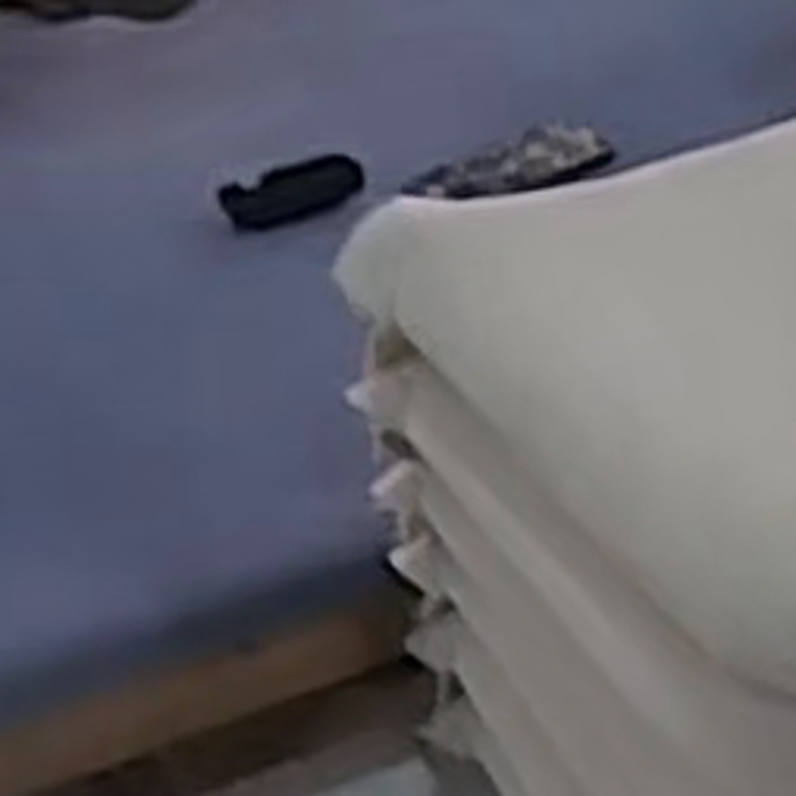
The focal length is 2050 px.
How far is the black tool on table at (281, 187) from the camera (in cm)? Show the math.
Edge pixels: (224, 213), (364, 170)
True span ≈ 11.5 cm
Apparent span = √((364 − 224)² + (213 − 170)²) = 146 px
Depth = focal length × true span ÷ apparent span = 2050 × 11.5 ÷ 146 = 161.5 cm
